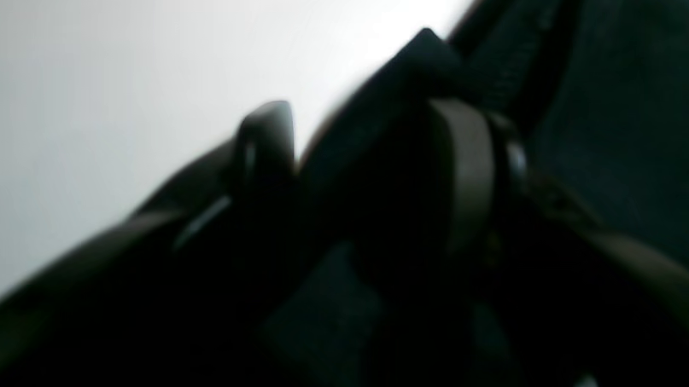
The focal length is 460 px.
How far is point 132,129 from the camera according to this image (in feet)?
0.416

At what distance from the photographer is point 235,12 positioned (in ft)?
0.433

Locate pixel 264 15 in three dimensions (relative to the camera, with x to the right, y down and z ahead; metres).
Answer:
(-0.023, -0.052, 0.134)

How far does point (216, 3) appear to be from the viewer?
13.1 cm

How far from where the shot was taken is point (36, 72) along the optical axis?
12.2 centimetres

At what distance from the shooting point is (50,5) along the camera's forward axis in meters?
0.122

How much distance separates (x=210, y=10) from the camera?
131 mm

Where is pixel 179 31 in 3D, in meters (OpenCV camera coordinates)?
(-0.046, -0.046, 0.129)

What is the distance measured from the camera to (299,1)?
0.446 ft

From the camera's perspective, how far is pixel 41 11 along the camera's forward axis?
0.121m

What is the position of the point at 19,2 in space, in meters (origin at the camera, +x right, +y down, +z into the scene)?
(-0.085, -0.050, 0.120)

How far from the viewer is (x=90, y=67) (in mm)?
125
